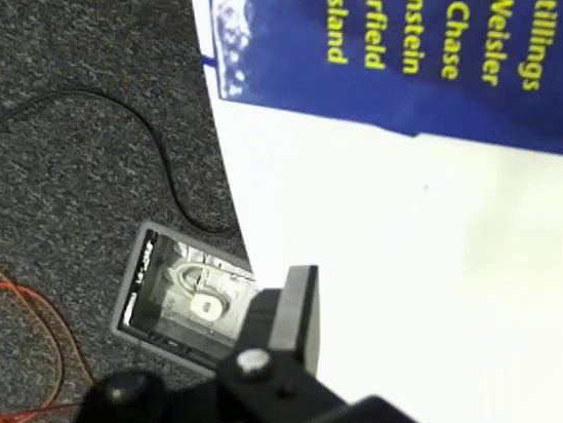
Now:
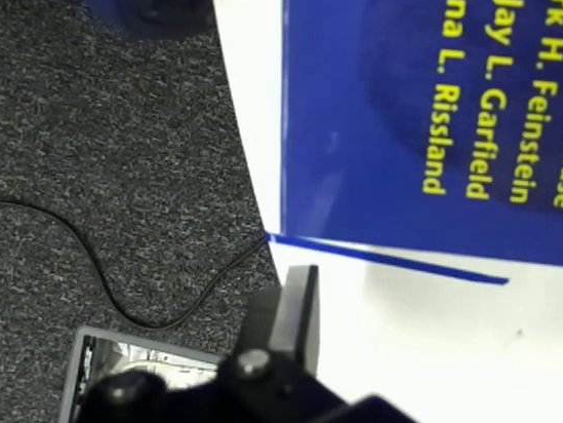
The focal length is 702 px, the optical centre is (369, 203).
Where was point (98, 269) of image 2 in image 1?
[167, 169]
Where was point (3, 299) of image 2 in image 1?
[81, 183]
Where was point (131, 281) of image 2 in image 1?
[195, 185]
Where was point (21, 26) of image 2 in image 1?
out of view
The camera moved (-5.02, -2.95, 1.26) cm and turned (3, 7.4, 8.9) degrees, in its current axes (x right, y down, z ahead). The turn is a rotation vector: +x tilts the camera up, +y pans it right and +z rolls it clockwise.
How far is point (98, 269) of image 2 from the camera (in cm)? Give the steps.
In image 1: (167, 169)
Lens distortion: small
Without the rotation = (167, 169) rotated by (-3, -7.4, -8.9) degrees = (65, 245)
Shift in x = 65 − 98 = -33 px
Pixels from centre = 65 − 369 = -304 px
Depth = (focal length × move right − pixels from centre × move ahead) / shift = (702 × (-5.02) − (-304) × 1.26) / (-33) = (-3524.04 − (-383.04)) / (-33) = -3141 / (-33) = 95.2 cm
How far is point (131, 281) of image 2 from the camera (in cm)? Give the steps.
In image 1: (195, 185)
Lens distortion: small
Without the rotation = (195, 185) rotated by (-3, -7.4, -8.9) degrees = (97, 257)
Shift in x = 97 − 131 = -34 px
Pixels from centre = 97 − 369 = -272 px
Depth = (focal length × move right − pixels from centre × move ahead) / shift = (702 × (-5.02) − (-272) × 1.26) / (-34) = (-3524.04 − (-342.72)) / (-34) = -3181.32 / (-34) = 93.6 cm
